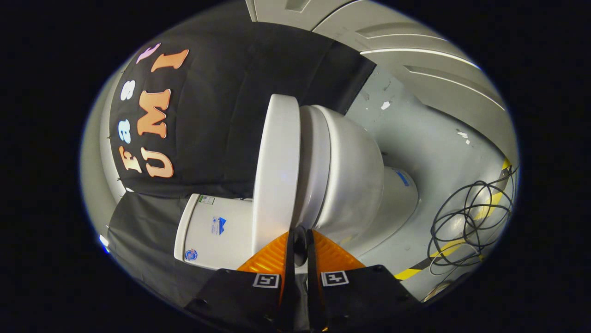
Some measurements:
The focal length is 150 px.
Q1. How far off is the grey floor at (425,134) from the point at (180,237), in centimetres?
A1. 100.9

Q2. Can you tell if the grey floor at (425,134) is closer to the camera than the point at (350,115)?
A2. yep

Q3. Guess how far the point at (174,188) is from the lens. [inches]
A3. 45.8

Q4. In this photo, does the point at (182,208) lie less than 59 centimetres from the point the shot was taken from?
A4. nope

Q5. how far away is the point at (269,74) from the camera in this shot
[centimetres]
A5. 70.1

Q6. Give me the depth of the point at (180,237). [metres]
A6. 0.369

